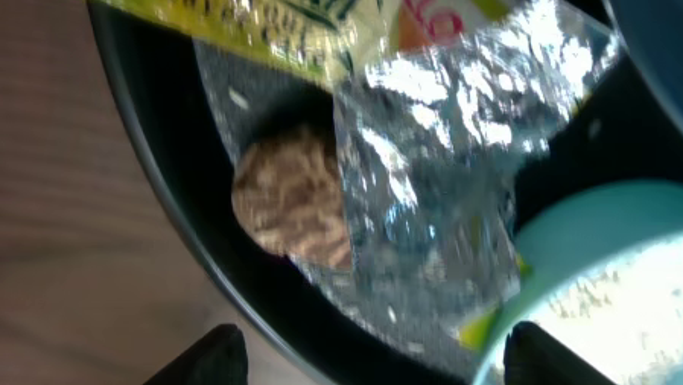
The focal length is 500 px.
### From this vantage point, how far off is the spot at pixel (385, 17) in metres? Just the number.
0.104

### Compute the depth of the spot at pixel (177, 344) in camera coordinates. I need it in metres. Just the number.
0.200

### Determine whether the spot at pixel (680, 251) is located at a distance greater than 0.36 m from the camera. (Y/N)
N

### How far back is the spot at pixel (651, 337) relative to the spot at pixel (155, 180), as seen by the camera in metres? Just the number.
0.037

### Give me the range from the camera to the spot at pixel (60, 362). I need it in metres. Just the number.
0.206

### What's the distance from my viewpoint to the spot at pixel (192, 3) in metres? Just the number.
0.105

### How far apart, point to point, are the spot at pixel (155, 180) and the spot at pixel (177, 344) in metres? Just the number.
0.090

